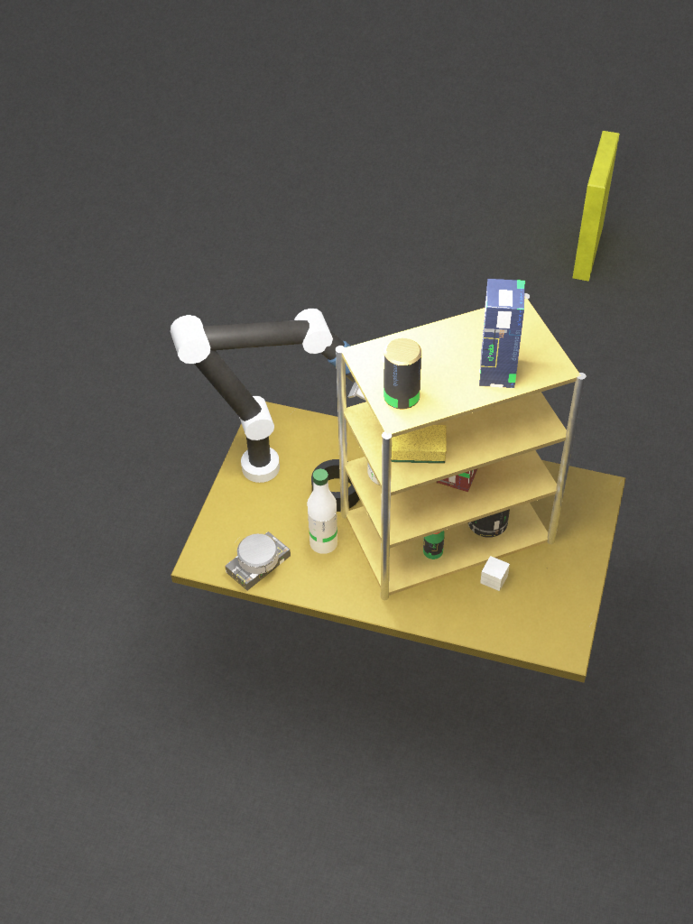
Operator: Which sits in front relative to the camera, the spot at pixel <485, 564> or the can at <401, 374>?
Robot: can at <401, 374>
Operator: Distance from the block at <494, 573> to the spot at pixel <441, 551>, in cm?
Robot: 13
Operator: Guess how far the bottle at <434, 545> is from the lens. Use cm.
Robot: 264
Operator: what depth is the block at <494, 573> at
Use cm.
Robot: 261
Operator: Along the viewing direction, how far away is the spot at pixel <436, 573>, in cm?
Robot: 266
